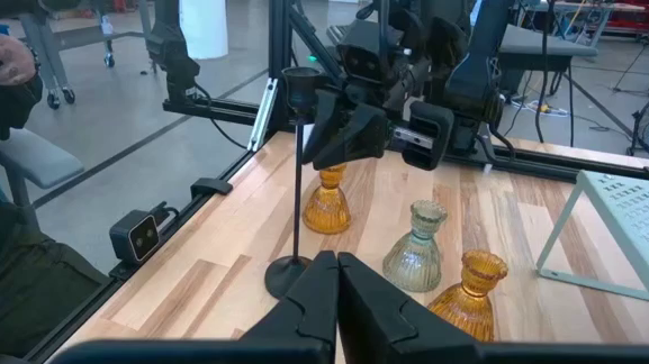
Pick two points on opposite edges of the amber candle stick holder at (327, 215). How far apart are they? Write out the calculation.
Actual span ≈ 4.9 cm
Opposite edges: (308, 201), (345, 198)
Apparent span = √((345 − 308)² + (201 − 198)²) = 37 px
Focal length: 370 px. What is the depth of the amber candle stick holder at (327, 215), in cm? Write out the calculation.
Depth = focal length × actual span ÷ apparent span = 370 × 4.9 ÷ 37 = 49.0 cm
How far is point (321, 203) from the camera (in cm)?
48.5
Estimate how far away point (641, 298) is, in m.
0.414
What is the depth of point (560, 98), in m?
3.572
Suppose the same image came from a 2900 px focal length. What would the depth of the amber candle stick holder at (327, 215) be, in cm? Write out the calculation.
Depth = focal length × actual span ÷ apparent span = 2900 × 4.9 ÷ 37 = 384.1 cm
